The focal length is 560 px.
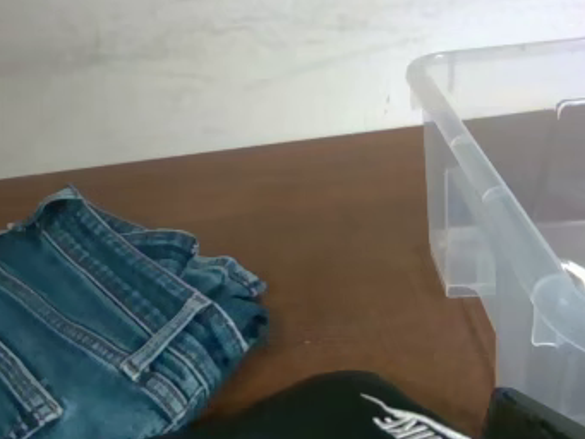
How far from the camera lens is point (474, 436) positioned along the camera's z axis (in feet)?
0.951

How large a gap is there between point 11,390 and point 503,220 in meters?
0.246

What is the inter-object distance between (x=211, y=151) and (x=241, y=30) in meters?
0.138

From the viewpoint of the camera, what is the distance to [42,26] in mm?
552

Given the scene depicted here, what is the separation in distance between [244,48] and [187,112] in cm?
9.3

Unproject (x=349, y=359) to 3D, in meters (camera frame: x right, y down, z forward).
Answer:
(0.033, 0.084, 0.340)

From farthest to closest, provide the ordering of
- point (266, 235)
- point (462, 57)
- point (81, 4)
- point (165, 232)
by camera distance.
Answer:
point (81, 4)
point (266, 235)
point (165, 232)
point (462, 57)

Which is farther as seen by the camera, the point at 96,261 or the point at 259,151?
the point at 259,151

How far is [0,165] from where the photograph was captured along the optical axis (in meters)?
0.622

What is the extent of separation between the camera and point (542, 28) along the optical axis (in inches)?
23.60

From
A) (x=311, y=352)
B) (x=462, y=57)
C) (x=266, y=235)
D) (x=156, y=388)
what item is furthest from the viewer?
(x=266, y=235)

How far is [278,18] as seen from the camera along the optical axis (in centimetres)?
57.1

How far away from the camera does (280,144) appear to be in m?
0.629

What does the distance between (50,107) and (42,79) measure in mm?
31

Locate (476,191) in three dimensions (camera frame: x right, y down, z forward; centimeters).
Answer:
(7.2, -1.1, 23.3)

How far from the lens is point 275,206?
508mm

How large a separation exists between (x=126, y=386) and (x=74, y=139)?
411mm

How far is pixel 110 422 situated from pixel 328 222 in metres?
0.265

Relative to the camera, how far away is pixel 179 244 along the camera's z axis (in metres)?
0.405

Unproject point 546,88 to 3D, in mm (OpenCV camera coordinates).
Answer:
(168, -88, 400)

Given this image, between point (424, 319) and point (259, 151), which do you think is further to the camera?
point (259, 151)

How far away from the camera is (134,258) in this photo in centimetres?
37.2

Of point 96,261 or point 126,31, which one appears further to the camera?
point 126,31
